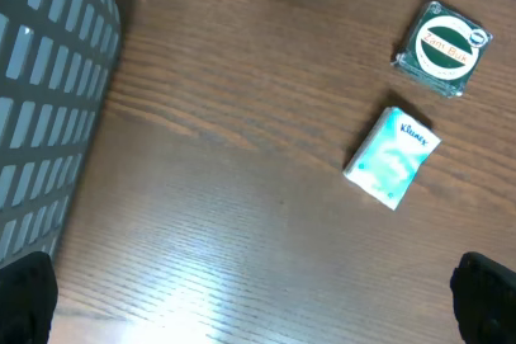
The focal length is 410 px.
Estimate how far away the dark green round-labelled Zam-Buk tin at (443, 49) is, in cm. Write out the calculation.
Actual span: about 6.6 cm
Endpoints: (424, 83), (462, 16)
Span in the image = sqrt((462 - 424)^2 + (83 - 16)^2) = 77 px
Distance from the camera = focal length * actual span / span in the image = 410 * 6.6 / 77 = 35.1 cm
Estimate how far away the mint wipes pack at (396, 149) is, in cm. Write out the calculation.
Actual span: about 7.2 cm
Endpoints: (368, 192), (416, 121)
Span in the image = sqrt((416 - 368)^2 + (192 - 121)^2) = 86 px
Distance from the camera = focal length * actual span / span in the image = 410 * 7.2 / 86 = 34.3 cm
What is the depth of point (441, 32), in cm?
35.9
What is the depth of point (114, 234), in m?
0.381
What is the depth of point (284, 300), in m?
0.376
